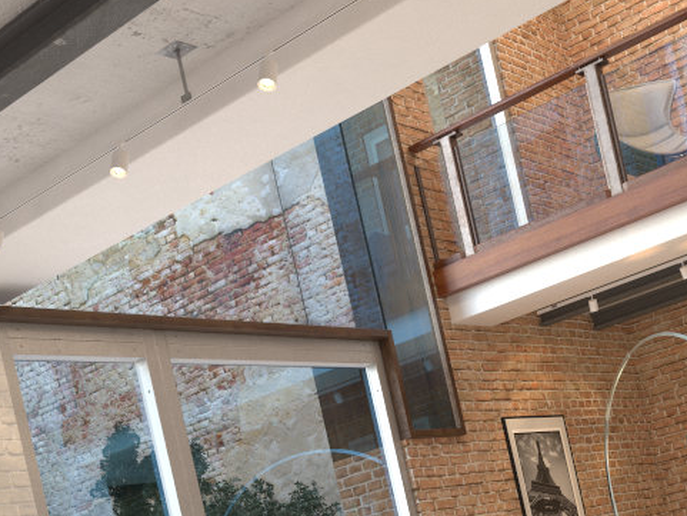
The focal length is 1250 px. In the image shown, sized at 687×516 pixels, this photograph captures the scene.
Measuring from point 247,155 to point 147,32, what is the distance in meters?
0.82

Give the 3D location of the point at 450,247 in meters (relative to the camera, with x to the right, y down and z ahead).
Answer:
(0.75, -0.07, 9.07)

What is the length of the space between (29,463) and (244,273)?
283 centimetres

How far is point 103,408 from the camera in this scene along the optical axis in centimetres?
642

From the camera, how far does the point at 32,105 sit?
479cm

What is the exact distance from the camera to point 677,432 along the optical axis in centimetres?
1090

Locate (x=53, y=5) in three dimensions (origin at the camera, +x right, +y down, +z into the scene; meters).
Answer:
(-0.87, -0.72, 4.13)

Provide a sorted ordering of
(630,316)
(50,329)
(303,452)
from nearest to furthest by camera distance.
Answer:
(50,329), (303,452), (630,316)

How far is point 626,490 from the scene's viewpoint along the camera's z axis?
10.3 m

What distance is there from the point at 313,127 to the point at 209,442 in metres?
2.44

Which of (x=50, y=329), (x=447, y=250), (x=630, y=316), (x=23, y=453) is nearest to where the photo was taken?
(x=23, y=453)

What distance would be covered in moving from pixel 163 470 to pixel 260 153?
6.94 ft

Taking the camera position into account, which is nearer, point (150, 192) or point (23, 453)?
point (150, 192)

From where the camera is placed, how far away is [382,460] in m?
8.04

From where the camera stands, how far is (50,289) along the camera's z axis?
23.4 ft

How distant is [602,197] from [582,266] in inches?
17.8

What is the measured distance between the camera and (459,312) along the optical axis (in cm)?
901

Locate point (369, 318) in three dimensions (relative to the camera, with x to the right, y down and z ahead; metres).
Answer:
(0.17, 0.39, 8.44)

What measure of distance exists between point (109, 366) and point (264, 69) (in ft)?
8.80

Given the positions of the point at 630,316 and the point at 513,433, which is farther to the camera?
the point at 630,316

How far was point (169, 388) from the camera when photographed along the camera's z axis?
673 centimetres

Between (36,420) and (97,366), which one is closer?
(36,420)

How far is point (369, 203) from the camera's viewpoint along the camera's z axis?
869 centimetres
